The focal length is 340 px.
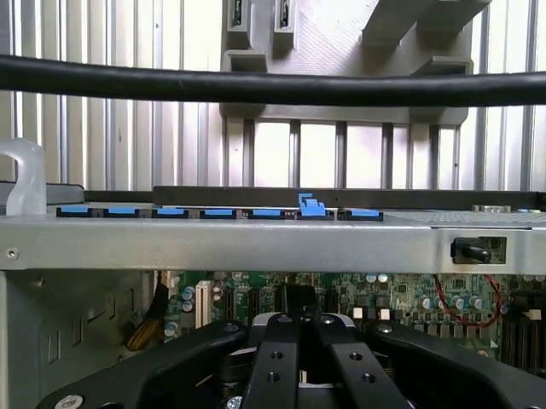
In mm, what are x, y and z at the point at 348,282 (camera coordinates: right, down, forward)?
(62, 60, 272)

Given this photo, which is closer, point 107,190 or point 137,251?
point 137,251

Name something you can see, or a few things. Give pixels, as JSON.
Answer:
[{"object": "black cable", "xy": [256, 84]}]

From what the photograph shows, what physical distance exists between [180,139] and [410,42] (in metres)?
0.211

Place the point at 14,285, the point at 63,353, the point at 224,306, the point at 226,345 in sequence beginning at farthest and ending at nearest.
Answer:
the point at 224,306, the point at 63,353, the point at 14,285, the point at 226,345

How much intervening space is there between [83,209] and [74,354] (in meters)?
0.083

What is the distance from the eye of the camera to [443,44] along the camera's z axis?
27.8 cm

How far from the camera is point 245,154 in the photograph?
0.289 m

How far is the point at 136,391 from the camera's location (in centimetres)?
7.5

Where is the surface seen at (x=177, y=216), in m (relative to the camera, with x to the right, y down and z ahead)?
(-0.038, 0.003, 0.136)

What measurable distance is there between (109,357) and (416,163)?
0.273 metres

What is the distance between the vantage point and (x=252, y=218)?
13.5cm

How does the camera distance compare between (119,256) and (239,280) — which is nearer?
(119,256)

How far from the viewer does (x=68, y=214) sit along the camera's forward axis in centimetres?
13.6

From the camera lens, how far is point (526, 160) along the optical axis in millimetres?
287

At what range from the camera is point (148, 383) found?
8.0cm

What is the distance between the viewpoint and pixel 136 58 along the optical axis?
286 mm

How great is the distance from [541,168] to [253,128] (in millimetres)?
251
